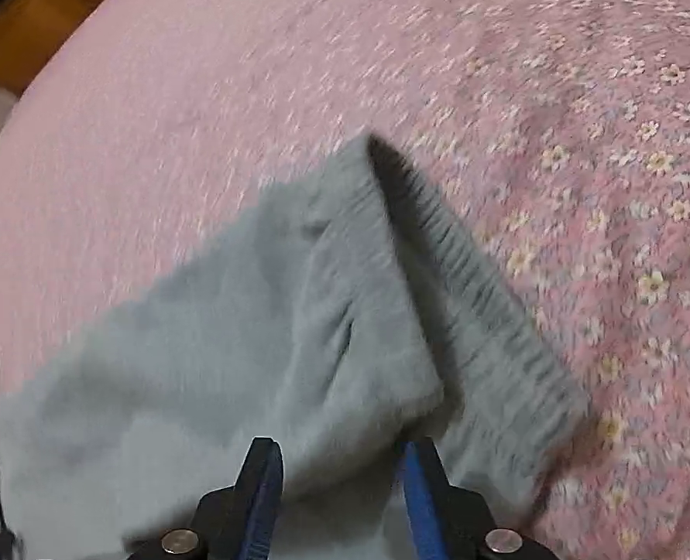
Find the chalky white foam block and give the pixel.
No chalky white foam block visible.

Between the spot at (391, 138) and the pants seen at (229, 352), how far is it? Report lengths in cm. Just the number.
12.4

